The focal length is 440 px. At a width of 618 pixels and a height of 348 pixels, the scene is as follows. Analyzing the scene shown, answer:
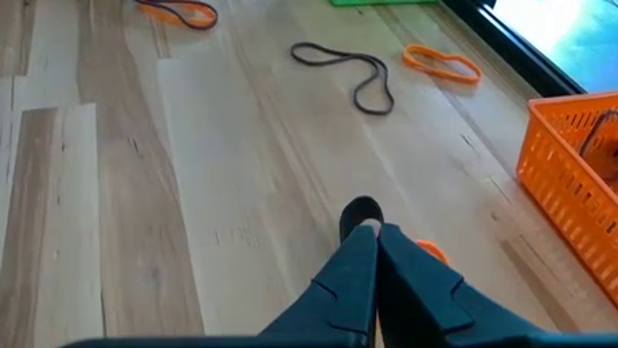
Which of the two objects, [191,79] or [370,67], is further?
[370,67]

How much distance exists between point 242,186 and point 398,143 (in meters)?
0.12

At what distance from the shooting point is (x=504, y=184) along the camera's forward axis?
298 millimetres

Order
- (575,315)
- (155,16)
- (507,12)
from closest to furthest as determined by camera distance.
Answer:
(575,315) → (155,16) → (507,12)

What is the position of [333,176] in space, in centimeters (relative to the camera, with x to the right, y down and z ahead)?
(1.7, 0.2, 28.7)

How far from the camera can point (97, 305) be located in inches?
8.47

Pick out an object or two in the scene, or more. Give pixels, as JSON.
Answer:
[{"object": "black band", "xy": [359, 211]}]

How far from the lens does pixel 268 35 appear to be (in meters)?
0.40

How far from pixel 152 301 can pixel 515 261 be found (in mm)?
204

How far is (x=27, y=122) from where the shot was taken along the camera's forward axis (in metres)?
0.29

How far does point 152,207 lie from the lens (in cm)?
25.7

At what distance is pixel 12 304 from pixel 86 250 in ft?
0.12

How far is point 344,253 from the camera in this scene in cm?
8.5

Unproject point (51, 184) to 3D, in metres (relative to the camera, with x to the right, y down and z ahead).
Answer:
(-0.148, 0.006, 0.261)

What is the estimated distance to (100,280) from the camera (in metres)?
0.22

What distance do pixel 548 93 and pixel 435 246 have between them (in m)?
0.21

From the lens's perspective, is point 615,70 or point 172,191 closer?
point 172,191

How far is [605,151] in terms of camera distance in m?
0.31
